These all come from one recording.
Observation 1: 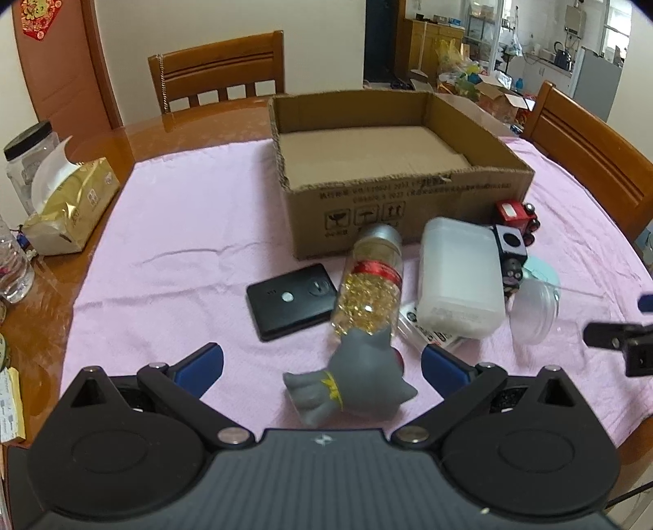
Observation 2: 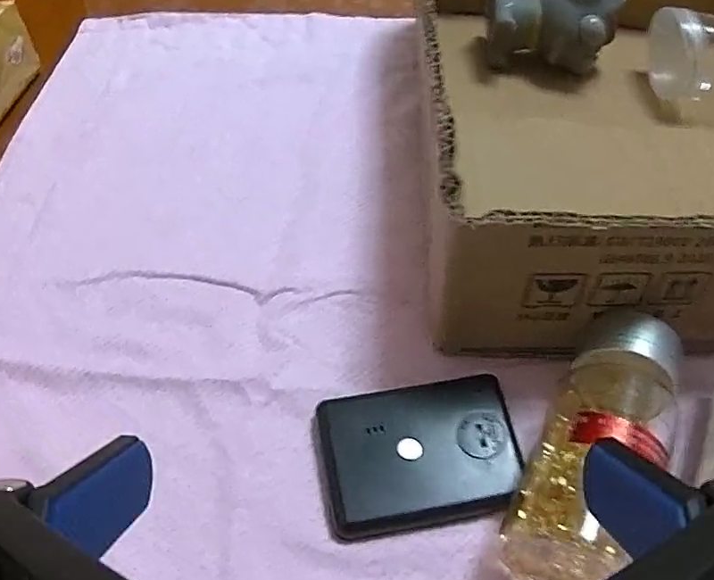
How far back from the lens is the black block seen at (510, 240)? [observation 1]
The black block seen at (510, 240) lies at roughly 22.4 centimetres from the camera.
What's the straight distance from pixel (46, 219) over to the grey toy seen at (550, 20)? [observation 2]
In the real scene, pixel (46, 219) and the grey toy seen at (550, 20) are separated by 27.1 centimetres, point to point.
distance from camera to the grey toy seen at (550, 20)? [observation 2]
Looking through the camera, the grey toy seen at (550, 20) is about 31.6 centimetres away.
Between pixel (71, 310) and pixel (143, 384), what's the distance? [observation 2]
The distance from pixel (71, 310) to pixel (143, 384) is 5.2 centimetres.
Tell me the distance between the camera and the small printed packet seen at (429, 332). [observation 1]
Looking through the camera, the small printed packet seen at (429, 332) is about 20.9 centimetres away.
